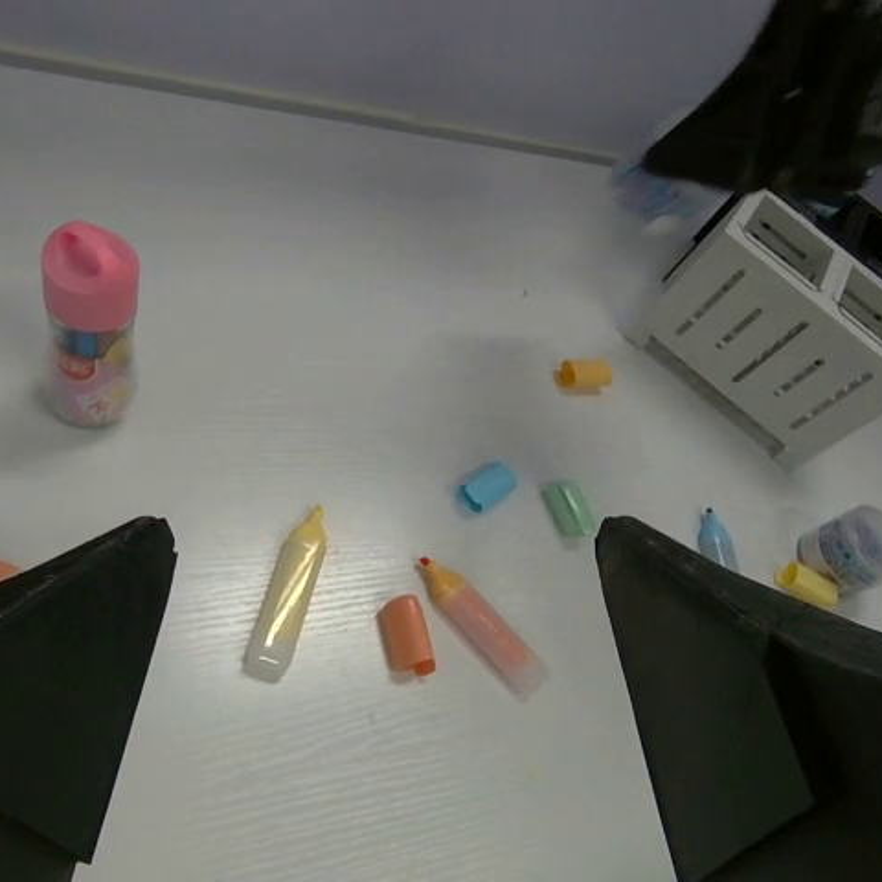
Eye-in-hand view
From this photo, how wide is the orange-yellow cap at pixel <403, 623>? (Unit: centimeters)
Probably around 2.5 centimetres.

How long do you think the orange-yellow cap at pixel <403, 623> is? (Unit: centimeters)
Probably 4.2 centimetres.

Tell me which of the blue cap at pixel <489, 486> and the pink-capped bottle at pixel <89, 265> sits nearer to the lens.
The pink-capped bottle is in front.

